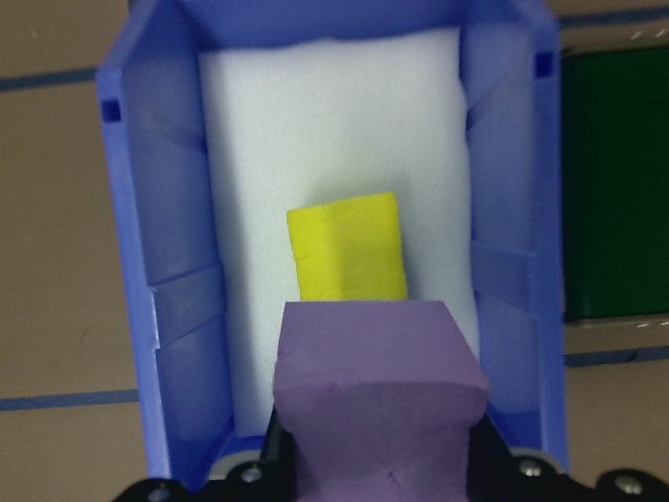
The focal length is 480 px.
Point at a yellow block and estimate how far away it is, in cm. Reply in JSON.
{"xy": [347, 241], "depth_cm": 25.6}
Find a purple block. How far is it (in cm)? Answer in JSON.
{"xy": [382, 387], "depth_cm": 13.1}
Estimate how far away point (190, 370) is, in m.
0.249
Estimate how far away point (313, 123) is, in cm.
28.2
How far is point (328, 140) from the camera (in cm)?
28.3
